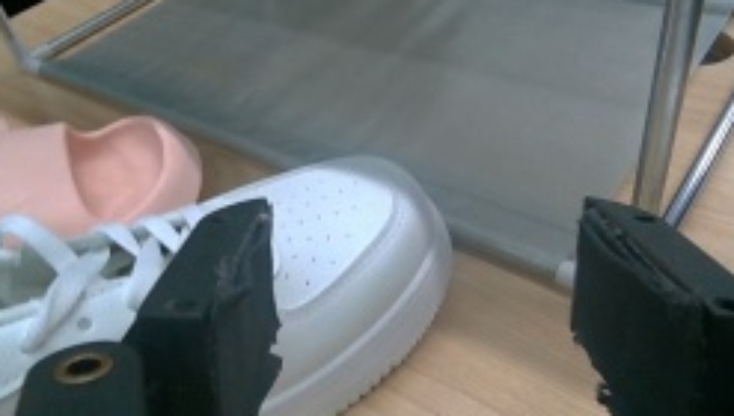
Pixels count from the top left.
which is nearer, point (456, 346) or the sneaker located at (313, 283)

sneaker located at (313, 283)

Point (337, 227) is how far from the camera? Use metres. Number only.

0.238

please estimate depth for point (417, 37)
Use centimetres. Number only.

44.5

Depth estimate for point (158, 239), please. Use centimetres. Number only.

22.2

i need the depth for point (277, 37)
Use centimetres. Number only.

47.8

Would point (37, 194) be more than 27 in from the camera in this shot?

Nope

